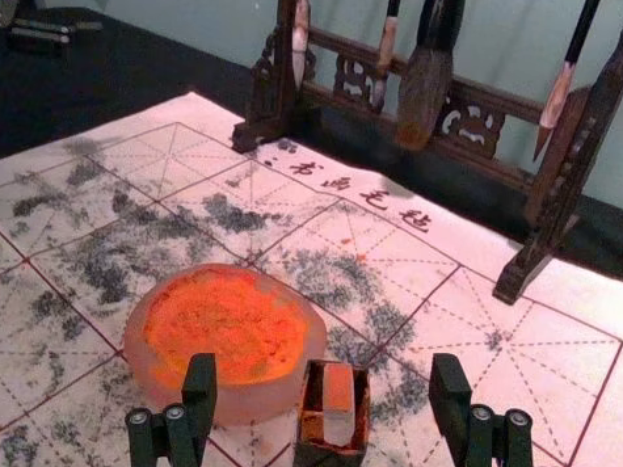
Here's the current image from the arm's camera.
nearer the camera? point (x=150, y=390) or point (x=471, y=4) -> Point (x=150, y=390)
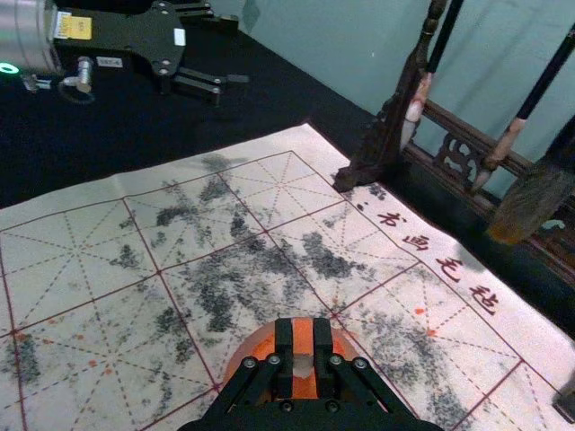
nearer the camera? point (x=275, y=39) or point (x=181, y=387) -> Point (x=181, y=387)
